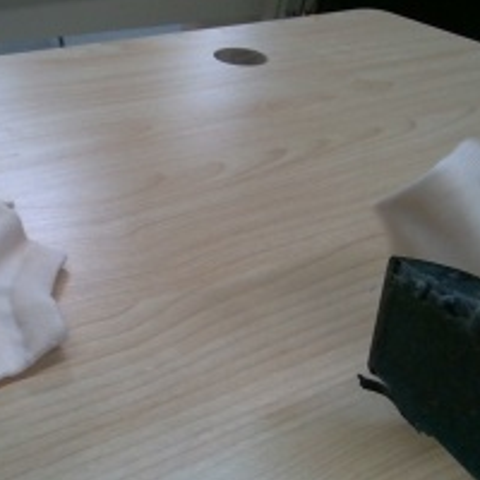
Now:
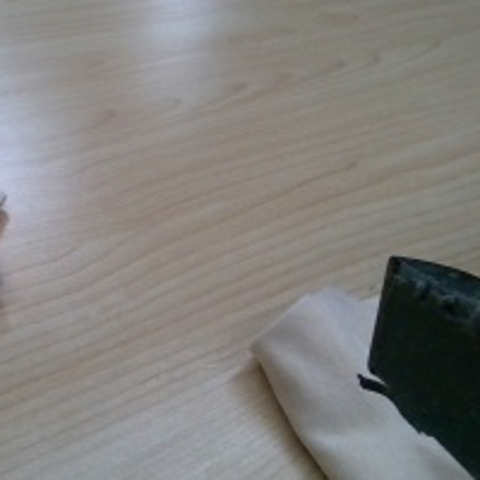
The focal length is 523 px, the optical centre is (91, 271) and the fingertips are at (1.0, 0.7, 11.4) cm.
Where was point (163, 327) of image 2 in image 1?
[215, 383]
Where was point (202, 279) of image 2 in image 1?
[250, 338]
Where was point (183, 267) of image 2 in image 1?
[232, 326]
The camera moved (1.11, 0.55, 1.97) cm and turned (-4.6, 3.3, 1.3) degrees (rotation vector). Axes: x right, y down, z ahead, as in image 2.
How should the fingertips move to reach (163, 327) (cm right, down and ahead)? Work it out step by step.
Match in image 1: (215, 383)
Lens distortion: small
Corrected for the turn = (215, 383) rotated by (4.6, -3.3, -1.3) degrees = (184, 336)
Shift in x = 184 − 163 = 21 px
Pixels from centre = 184 − 91 = 93 px
Depth = (focal length × move right − pixels from centre × move ahead) / shift = (523 × 1.11 − 93 × 1.97) / 21 = (580.53 − 183.21) / 21 = 397.32 / 21 = 18.9 cm
Right of the camera = (x − centre x) × depth / focal length = (163 − 91) × 18.9 / 523 = 2.6 cm
Down from the camera = (y − centre y) × depth / focal length = (327 − 271) × 18.9 / 523 = 2.0 cm
From the fingertips = (right, down, depth) − fingertips = (2.6, 2.0, 18.9) − (1.0, 0.7, 11.4) = (1.6, 1.3, 7.5) cm
If I closed now, would that point be between the fingertips? no
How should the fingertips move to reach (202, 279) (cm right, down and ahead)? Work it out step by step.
Match in image 1: (250, 338)
Lens distortion: small
Corrected for the turn = (250, 338) rotated by (4.6, -3.3, -1.3) degrees = (218, 292)
Shift in x = 218 − 202 = 16 px
Pixels from centre = 218 − 91 = 127 px
Depth = (focal length × move right − pixels from centre × move ahead) / shift = (523 × 1.11 − 127 × 1.97) / 16 = (580.53 − 250.19) / 16 = 330.34 / 16 = 20.6 cm
Right of the camera = (x − centre x) × depth / focal length = (202 − 91) × 20.6 / 523 = 4.4 cm
Down from the camera = (y − centre y) × depth / focal length = (279 − 271) × 20.6 / 523 = 0.3 cm
From the fingertips = (right, down, depth) − fingertips = (4.4, 0.3, 20.6) − (1.0, 0.7, 11.4) = (3.4, -0.4, 9.2) cm
If I closed now, would that point be between the fingertips? no
